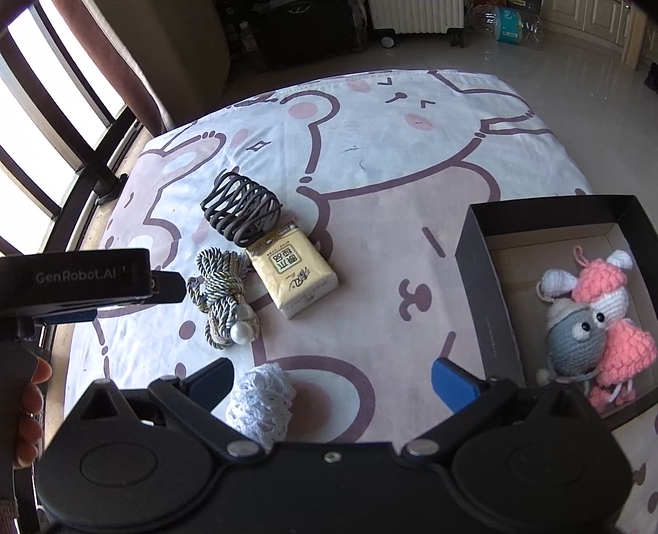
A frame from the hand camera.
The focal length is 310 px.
* **depth reading for the point at (574,351) (m):** 0.162
* **more remote of the point at (102,339) and the black box at (481,263):** point at (102,339)
* **range to the point at (468,166) (m):** 0.306
* **camera proximity the point at (112,271) vs the pink-grey crochet toy at (588,328):** point at (112,271)
* **shallower of the white crochet ball at (263,401) and the point at (442,111):** white crochet ball at (263,401)
* **the point at (196,200) depth estimate (m):** 0.368
